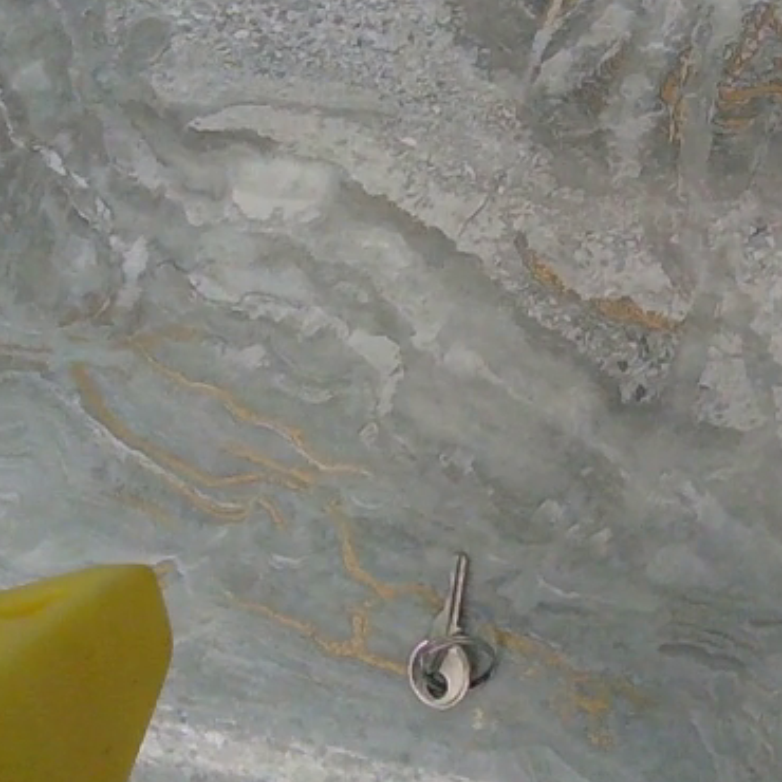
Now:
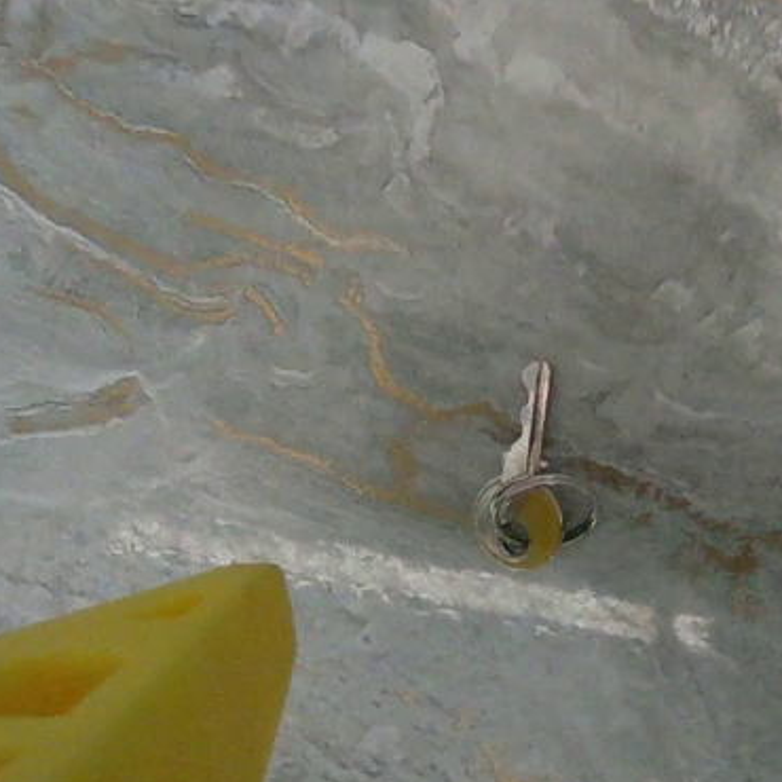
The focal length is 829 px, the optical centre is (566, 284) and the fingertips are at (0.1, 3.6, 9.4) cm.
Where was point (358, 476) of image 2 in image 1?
[327, 636]
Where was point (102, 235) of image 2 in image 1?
[161, 457]
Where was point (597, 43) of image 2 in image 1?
[503, 342]
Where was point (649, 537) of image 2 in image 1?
[532, 685]
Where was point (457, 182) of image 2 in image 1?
[409, 429]
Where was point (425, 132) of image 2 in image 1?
[390, 395]
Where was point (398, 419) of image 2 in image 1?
[359, 594]
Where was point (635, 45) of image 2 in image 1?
[528, 344]
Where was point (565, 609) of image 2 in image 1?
[470, 740]
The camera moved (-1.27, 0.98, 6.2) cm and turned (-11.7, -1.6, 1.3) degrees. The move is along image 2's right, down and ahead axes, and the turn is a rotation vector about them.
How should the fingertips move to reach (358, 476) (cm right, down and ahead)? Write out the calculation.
Match in image 1: (327, 636)
Lens distortion: small, but the shift is too small to rely on once the turn is undone
Depth: about 12.4 cm
Right of the camera = (x - centre x) * depth / focal length = (358 - 566) * 12.4 / 829 = -3.1 cm
Down from the camera = (y - centre y) * depth / focal length = (476 - 284) * 12.4 / 829 = 2.9 cm
From the fingertips = (right, down, depth) - fingertips = (-3.1, 2.9, 12.4) - (0.1, 3.6, 9.4) = (-3.2, -0.7, 3.0) cm
If I closed now, would that point be between the fingertips? no
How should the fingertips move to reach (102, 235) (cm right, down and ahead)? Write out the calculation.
Match in image 1: (161, 457)
Lens distortion: small
Corrected for the turn = (161, 457) rotated by (11.7, 1.6, -1.3) degrees = (200, 293)
Disparity in x = 200 - 102 = 98 px
Pixels from centre = 200 - 566 = -366 px
Depth = (focal length * move right - pixels from centre * move ahead) / disparity = (829 * (-1.27) - (-366) * 6.2) / 98 = (-1052.83 - (-2269.2)) / 98 = 1216.37 / 98 = 12.4 cm
Right of the camera = (x - centre x) * depth / focal length = (102 - 566) * 12.4 / 829 = -6.9 cm
Down from the camera = (y - centre y) * depth / focal length = (235 - 284) * 12.4 / 829 = -0.7 cm
From the fingertips = (right, down, depth) - fingertips = (-6.9, -0.7, 12.4) - (0.1, 3.6, 9.4) = (-7.0, -4.3, 3.0) cm
If I closed now, would that point be between the fingertips? no
